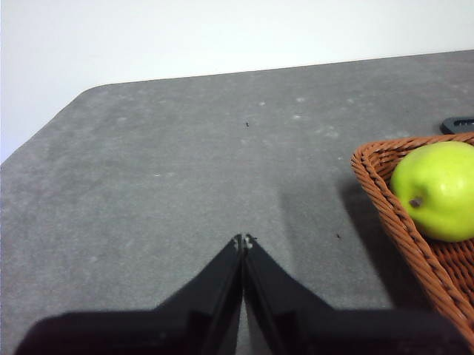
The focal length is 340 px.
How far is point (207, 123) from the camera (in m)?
0.52
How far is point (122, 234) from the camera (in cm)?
32.0
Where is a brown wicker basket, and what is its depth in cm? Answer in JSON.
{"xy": [384, 192], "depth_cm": 23.4}
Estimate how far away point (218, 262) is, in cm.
10.5
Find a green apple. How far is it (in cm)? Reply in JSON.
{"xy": [437, 189], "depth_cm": 22.3}
